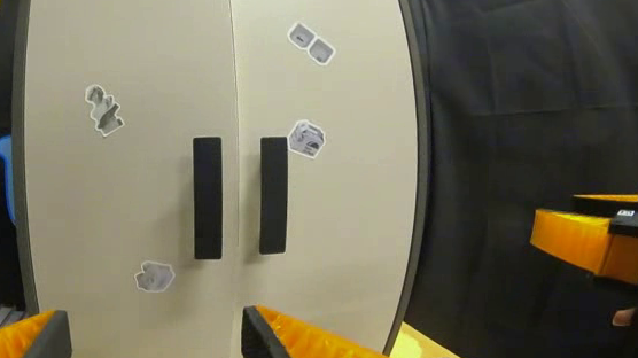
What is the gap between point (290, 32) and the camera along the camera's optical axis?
1.303 feet

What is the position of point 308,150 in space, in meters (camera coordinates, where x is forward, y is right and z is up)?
(0.415, -0.012, 0.035)

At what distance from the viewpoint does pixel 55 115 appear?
318 millimetres

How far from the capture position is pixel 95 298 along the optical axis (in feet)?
1.152

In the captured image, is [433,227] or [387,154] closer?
[387,154]

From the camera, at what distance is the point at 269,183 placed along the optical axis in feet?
1.162

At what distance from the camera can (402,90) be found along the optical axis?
0.472 meters

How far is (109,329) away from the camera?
14.18 inches

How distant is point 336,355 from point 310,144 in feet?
1.047

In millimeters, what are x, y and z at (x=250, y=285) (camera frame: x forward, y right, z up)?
(411, -71, -141)

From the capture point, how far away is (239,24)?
1.212 ft

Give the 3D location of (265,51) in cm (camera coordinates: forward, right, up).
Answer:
(38.4, -5.2, 16.0)

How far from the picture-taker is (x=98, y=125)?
33.0cm

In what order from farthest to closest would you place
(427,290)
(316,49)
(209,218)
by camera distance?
1. (427,290)
2. (316,49)
3. (209,218)

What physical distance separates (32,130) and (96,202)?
12.6 cm

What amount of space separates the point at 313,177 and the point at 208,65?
18.2 centimetres

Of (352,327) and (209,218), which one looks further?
(352,327)

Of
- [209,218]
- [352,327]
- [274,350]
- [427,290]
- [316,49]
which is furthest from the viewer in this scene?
[427,290]

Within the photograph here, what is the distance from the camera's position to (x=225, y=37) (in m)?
0.361

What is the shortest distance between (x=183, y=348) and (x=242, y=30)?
17.13 inches

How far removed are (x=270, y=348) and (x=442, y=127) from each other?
1.296m

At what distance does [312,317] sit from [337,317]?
0.039 m

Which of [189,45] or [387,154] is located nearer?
[189,45]
